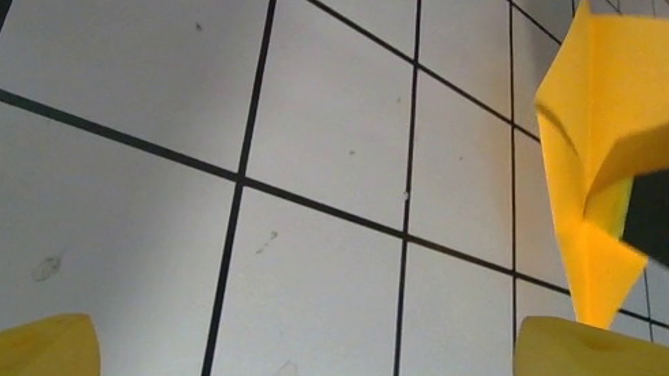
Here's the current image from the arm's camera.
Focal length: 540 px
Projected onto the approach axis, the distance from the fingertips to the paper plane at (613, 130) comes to 200 mm.
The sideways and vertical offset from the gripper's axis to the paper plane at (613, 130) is 171 mm right and 50 mm down.
